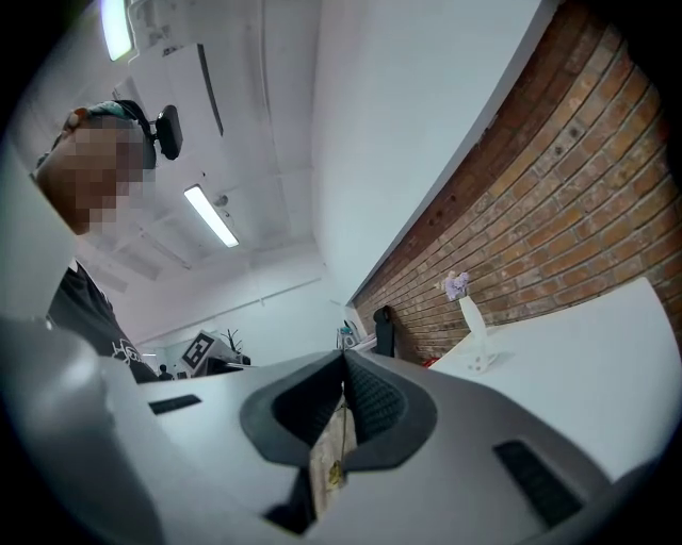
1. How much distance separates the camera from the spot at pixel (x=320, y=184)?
Approx. 1.94 metres
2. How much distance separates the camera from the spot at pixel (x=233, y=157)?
Approx. 1.44 metres
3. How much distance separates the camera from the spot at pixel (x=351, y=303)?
Approx. 3.00 metres
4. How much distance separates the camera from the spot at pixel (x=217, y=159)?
Approx. 1.37 metres
